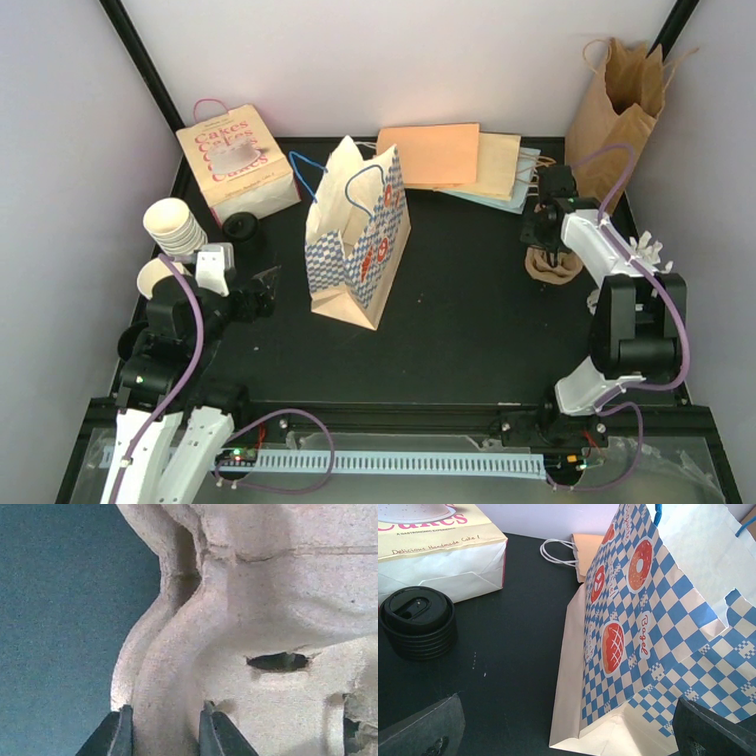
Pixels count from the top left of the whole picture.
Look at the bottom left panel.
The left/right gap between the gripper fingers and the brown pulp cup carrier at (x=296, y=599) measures 2.9 centimeters to the right.
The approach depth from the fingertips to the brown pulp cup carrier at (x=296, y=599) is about 1.2 centimeters.
